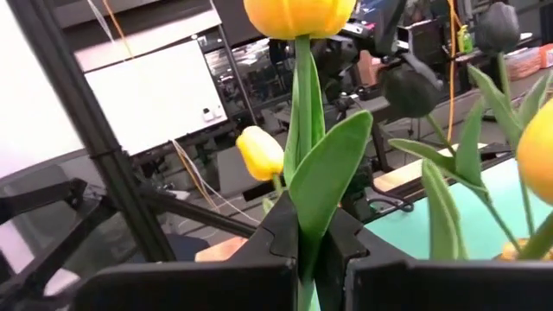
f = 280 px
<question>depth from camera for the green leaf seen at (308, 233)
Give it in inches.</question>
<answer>3.2</answer>
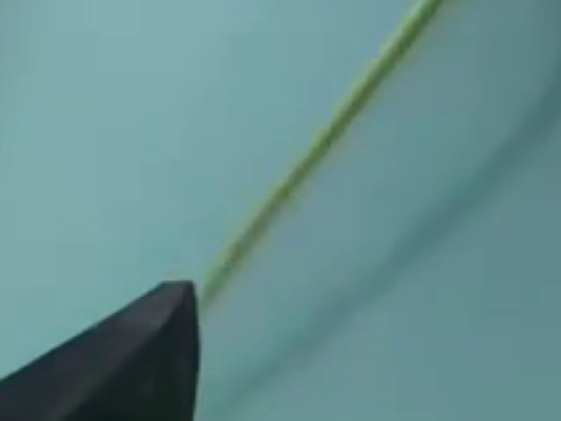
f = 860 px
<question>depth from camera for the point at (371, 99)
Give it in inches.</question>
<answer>8.4</answer>
